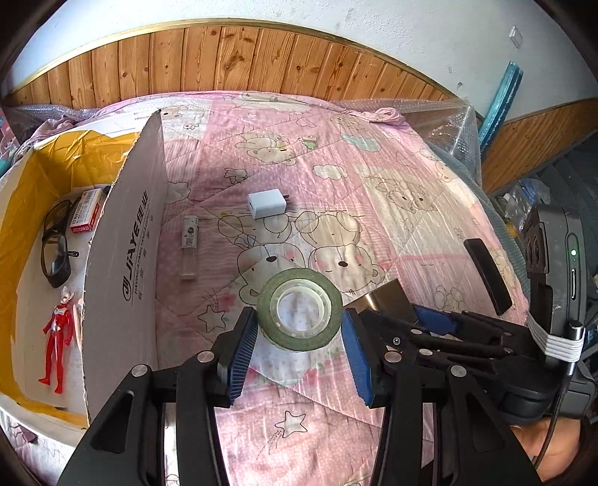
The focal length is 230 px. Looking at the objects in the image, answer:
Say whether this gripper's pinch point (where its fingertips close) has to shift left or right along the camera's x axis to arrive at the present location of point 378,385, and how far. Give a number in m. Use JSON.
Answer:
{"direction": "right", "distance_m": 0.028}

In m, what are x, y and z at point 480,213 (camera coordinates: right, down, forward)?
(0.482, -0.107, 0.462)

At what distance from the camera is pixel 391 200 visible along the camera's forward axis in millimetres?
384

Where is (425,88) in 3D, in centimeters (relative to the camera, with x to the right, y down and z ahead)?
(43.1, -56.2, 53.9)

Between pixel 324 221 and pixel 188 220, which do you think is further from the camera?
pixel 324 221

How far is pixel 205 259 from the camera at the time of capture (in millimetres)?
238

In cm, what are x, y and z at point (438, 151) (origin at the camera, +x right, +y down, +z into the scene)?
(49.9, -36.5, 65.3)

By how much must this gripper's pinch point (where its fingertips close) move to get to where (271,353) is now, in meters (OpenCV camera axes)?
(-0.025, 0.059, 0.071)

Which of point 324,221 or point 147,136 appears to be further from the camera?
point 324,221

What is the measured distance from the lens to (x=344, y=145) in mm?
458

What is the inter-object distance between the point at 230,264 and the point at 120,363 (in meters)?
0.159

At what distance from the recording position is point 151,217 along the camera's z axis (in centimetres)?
19.5

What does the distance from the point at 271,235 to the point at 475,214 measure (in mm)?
539

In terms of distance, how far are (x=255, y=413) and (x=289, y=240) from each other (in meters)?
0.198

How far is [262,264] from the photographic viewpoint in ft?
0.830

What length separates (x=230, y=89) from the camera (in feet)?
1.570

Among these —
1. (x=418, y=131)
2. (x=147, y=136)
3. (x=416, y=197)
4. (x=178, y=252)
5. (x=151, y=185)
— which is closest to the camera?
(x=147, y=136)

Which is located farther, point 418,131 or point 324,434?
point 418,131

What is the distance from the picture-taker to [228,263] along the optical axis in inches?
9.53

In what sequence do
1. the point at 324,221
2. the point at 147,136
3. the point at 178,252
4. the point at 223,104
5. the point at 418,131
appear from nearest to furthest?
1. the point at 147,136
2. the point at 178,252
3. the point at 324,221
4. the point at 223,104
5. the point at 418,131

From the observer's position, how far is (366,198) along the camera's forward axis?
0.364 metres

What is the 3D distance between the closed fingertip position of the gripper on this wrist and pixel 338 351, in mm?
115

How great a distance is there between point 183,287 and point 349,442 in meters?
0.229

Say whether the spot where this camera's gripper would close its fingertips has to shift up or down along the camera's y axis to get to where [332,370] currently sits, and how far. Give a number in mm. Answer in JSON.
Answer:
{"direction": "down", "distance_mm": 81}

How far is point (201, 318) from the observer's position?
20.3cm

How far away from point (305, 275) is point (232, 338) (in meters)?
0.057

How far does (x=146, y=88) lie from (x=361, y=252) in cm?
65.9
